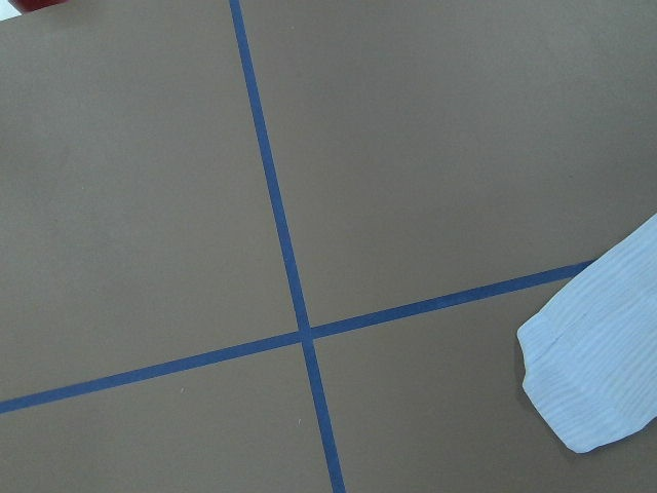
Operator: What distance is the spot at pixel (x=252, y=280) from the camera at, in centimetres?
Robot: Roughly 42.1 centimeters.
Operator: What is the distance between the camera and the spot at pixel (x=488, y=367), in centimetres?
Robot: About 39.0 centimeters from the camera.
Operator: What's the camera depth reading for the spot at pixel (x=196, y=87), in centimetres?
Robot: Roughly 46.4 centimeters.
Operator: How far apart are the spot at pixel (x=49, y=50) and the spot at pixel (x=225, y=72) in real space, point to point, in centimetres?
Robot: Estimated: 19.0 centimeters.
